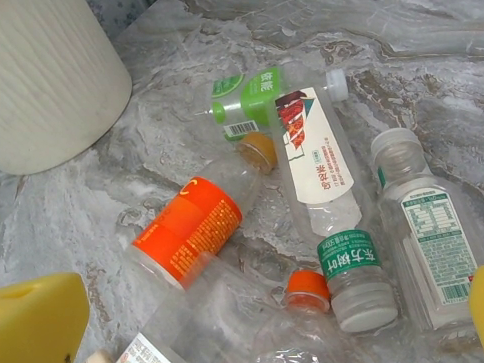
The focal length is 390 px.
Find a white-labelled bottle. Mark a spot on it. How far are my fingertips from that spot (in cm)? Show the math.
Where the fingertips would meet: at (278, 288), depth ≈ 9.3 cm
White-labelled bottle: at (438, 252), depth ≈ 23.5 cm
Forward = object depth - fingertip depth = 23.5 - 9.3 = 14.2 cm
Right of the fingertips ≈ 9.8 cm
Down from the fingertips ≈ 3.2 cm
Straight-line distance = √(forward² + right² + down²) = √(14.2² + 9.8² + 3.2²) = 17.5 cm
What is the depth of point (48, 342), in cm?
8.0
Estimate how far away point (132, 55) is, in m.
0.64
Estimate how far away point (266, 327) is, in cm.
25.5
